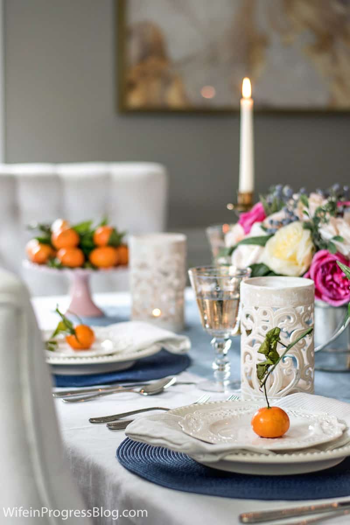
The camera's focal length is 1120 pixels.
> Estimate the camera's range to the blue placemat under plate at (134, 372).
About 1.94 m.
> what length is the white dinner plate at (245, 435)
About 0.22 m.
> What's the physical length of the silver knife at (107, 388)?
About 0.23 m.
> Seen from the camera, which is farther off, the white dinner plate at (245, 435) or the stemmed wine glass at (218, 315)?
The stemmed wine glass.
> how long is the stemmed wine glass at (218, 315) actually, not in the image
About 0.21 m.
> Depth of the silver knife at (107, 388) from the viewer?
About 1.83 m.
